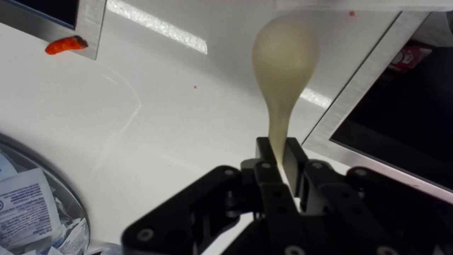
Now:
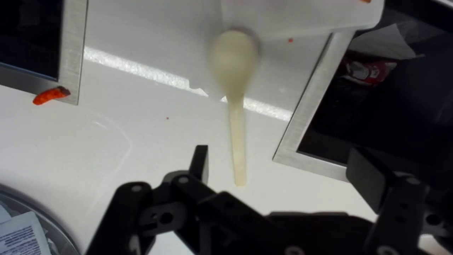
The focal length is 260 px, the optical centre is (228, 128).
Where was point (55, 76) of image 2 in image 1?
[72, 23]
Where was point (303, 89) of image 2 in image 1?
[352, 73]
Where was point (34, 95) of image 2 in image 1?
[47, 43]
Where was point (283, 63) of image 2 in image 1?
[337, 41]
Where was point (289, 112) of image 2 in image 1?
[331, 97]
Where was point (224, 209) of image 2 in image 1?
on the gripper
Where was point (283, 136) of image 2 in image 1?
[318, 122]
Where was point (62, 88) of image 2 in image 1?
[80, 38]
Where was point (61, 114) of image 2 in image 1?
[76, 68]
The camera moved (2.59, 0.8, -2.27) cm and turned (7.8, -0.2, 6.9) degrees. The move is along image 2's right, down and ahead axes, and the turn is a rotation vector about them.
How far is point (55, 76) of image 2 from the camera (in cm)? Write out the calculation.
In image 1: (72, 23)
Lens distortion: small
Corrected for the turn = (72, 23) rotated by (-7.8, 0.2, -6.9) degrees = (70, 81)
Parallax in x = 70 − 55 = 15 px
Pixels from centre = 70 − 228 = -158 px
Depth = (focal length × move right − pixels from centre × move ahead) / parallax = (260 × 2.59 − (-158) × (-2.27)) / 15 = (673.4 − 358.66) / 15 = 314.74 / 15 = 21.0 cm
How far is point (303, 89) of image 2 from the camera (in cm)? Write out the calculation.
In image 1: (352, 73)
Lens distortion: small
Corrected for the turn = (352, 73) rotated by (-7.8, 0.2, -6.9) degrees = (345, 95)
Parallax in x = 345 − 303 = 42 px
Pixels from centre = 345 − 228 = 117 px
Depth = (focal length × move right − pixels from centre × move ahead) / parallax = (260 × 2.59 − 117 × (-2.27)) / 42 = (673.4 − (-265.59)) / 42 = 938.99 / 42 = 22.4 cm
